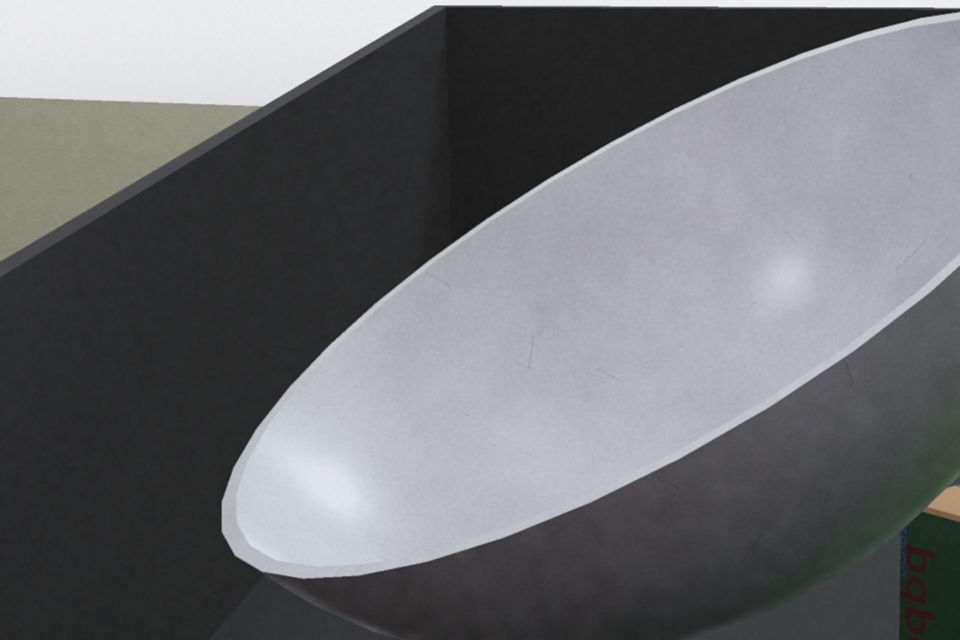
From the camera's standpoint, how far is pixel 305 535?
1.631 ft

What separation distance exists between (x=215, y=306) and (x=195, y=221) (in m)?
0.027

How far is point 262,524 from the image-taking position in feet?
1.601

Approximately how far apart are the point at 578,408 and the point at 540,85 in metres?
0.373

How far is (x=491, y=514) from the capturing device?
52.5cm

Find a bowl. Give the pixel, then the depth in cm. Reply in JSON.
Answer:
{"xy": [642, 366], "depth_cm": 54.7}

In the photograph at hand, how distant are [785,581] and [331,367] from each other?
0.132 meters

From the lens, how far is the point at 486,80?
90.8 cm

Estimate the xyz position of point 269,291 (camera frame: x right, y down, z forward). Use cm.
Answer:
(-5.4, -0.7, 71.0)

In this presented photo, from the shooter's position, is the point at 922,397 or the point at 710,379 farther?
the point at 710,379

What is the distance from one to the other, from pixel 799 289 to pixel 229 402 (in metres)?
0.188

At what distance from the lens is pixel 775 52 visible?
2.909ft

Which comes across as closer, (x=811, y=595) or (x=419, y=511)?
(x=419, y=511)

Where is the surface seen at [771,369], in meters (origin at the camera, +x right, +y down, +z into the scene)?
(0.057, 0.010, 0.536)

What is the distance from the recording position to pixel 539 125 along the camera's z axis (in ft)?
2.980

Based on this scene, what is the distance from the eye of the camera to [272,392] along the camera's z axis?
715 millimetres

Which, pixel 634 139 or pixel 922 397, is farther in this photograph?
pixel 634 139

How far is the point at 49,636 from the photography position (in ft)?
1.834
